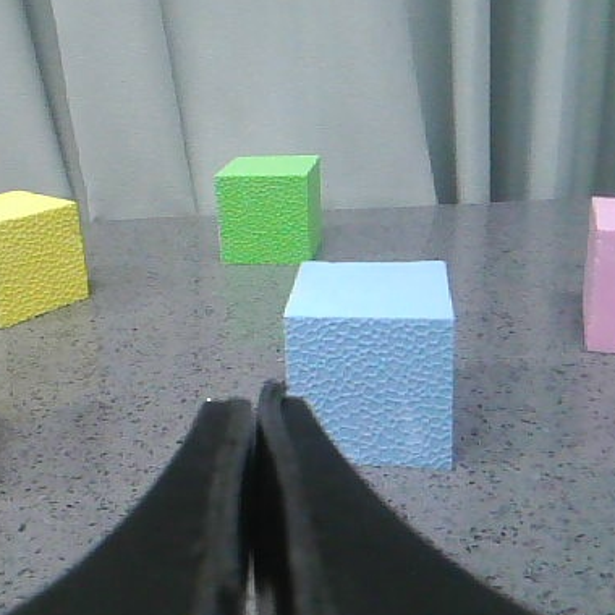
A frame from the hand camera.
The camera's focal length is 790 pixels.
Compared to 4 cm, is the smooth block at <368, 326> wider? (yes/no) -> yes
